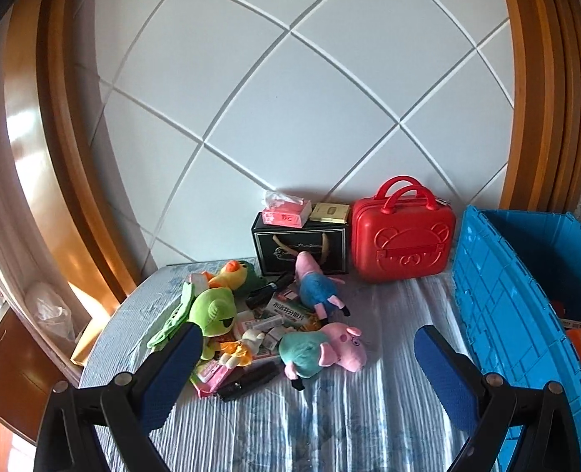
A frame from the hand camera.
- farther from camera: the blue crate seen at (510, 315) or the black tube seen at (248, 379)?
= black tube
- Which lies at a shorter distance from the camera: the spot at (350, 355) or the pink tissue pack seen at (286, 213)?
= spot at (350, 355)
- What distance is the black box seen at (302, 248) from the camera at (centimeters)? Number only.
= 74.7
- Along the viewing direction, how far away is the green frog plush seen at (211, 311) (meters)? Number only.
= 0.500
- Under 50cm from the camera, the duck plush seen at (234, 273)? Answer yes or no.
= no
